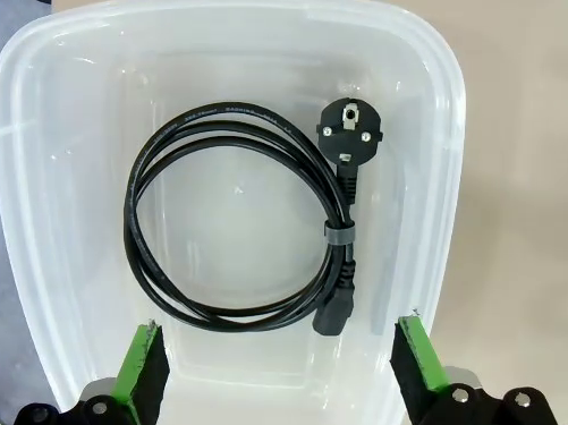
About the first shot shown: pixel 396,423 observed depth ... 20.7 cm
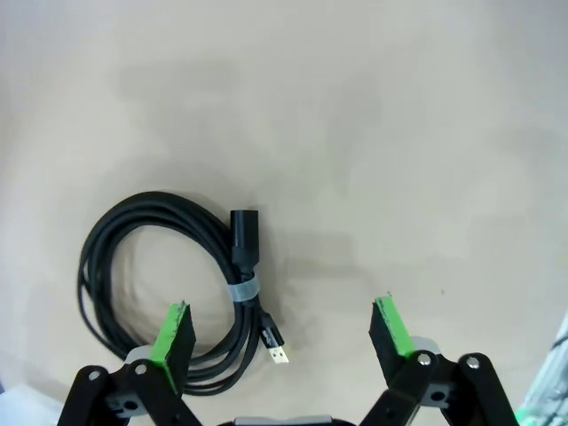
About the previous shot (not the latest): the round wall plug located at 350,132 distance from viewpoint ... 21.3 cm
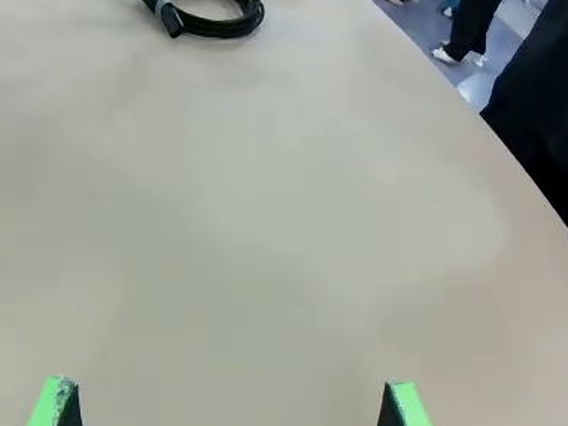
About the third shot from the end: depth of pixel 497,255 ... 28.7 cm
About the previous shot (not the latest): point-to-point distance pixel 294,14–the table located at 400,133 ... 9.5 cm
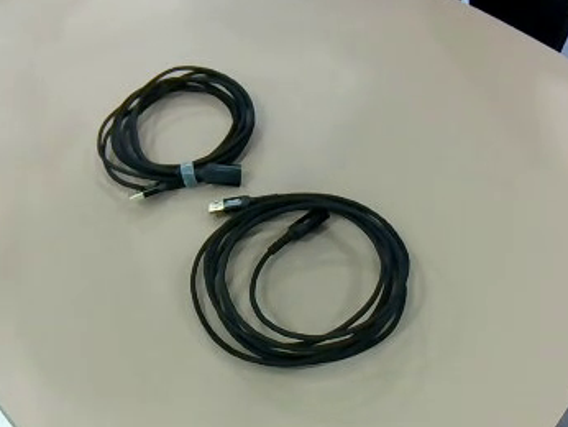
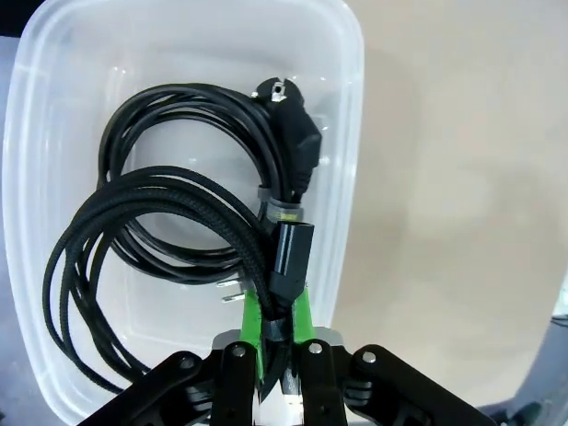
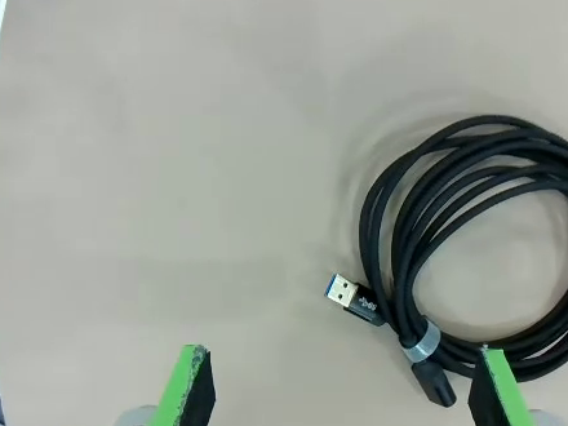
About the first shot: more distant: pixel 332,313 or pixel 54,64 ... pixel 332,313
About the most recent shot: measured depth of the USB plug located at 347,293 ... 21.4 cm
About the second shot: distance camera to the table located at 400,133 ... 17.4 cm
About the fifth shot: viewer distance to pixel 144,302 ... 28.8 cm
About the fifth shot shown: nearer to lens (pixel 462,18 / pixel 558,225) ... pixel 462,18
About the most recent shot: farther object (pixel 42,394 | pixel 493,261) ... pixel 42,394
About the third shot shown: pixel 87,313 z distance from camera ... 30.8 cm
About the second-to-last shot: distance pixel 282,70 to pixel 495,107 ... 21.2 cm
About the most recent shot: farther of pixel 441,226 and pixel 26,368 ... pixel 26,368
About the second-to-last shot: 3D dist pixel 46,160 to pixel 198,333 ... 20.5 cm
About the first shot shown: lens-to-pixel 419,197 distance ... 17.6 cm
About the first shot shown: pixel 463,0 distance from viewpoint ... 22.5 cm
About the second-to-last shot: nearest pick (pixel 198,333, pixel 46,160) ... pixel 46,160
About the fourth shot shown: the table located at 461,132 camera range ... 51.7 cm
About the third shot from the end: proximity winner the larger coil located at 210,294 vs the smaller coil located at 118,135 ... the larger coil
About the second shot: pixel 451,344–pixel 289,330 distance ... 11.9 cm
